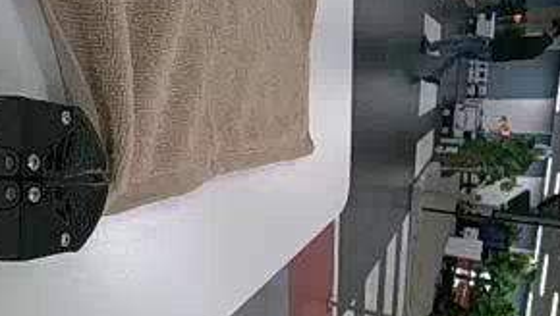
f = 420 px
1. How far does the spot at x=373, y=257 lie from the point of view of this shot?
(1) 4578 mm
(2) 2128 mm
(1) 4578 mm
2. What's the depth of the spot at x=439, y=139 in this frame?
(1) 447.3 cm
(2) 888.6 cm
(2) 888.6 cm
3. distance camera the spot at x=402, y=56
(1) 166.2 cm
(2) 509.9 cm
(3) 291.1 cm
(2) 509.9 cm
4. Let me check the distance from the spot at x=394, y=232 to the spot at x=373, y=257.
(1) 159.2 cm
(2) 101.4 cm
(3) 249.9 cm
(2) 101.4 cm
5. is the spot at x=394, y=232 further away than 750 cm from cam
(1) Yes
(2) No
(2) No
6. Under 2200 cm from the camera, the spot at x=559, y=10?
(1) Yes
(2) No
(1) Yes
